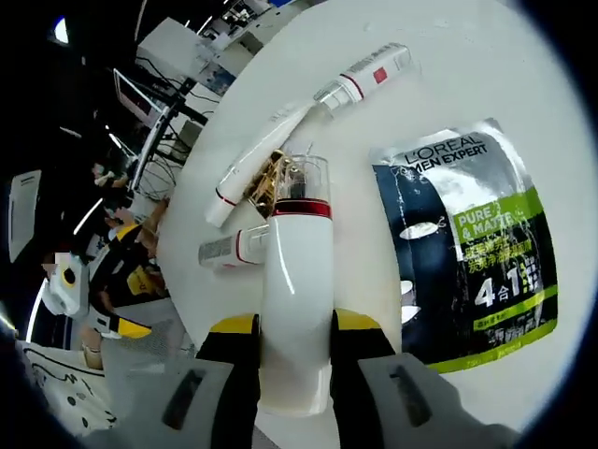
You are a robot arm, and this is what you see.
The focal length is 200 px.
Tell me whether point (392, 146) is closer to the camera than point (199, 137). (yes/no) Yes
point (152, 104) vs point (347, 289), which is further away Point (152, 104)
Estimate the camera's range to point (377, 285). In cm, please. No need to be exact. 11 centimeters
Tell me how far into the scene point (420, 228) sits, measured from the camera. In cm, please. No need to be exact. 10 centimeters
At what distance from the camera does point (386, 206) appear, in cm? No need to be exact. 12 centimeters
